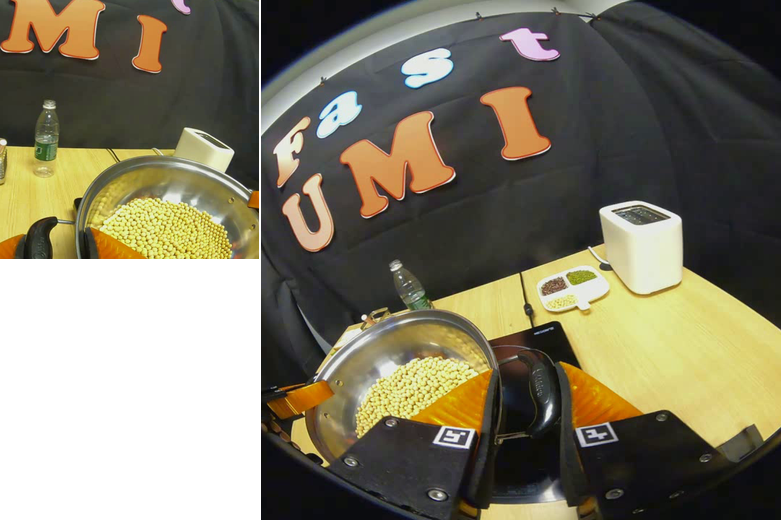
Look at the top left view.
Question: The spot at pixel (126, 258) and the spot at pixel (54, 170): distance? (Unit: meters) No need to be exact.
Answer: 0.45 m

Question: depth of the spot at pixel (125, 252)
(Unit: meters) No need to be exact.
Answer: 0.10 m

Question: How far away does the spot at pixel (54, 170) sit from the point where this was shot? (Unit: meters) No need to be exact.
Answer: 0.48 m

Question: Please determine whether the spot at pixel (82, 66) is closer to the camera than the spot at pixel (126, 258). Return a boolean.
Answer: false

